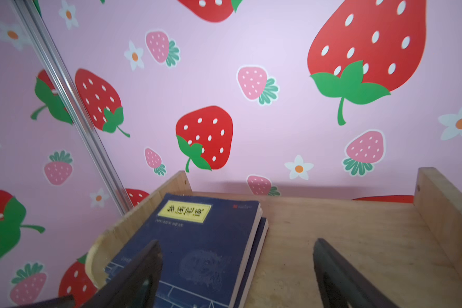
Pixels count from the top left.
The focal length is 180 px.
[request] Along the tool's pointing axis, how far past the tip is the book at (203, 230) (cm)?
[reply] Still 10.9 cm.
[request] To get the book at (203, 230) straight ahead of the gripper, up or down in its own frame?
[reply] It's down in the gripper's frame.
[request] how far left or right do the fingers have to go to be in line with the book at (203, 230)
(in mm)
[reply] About 46 mm left, I think.
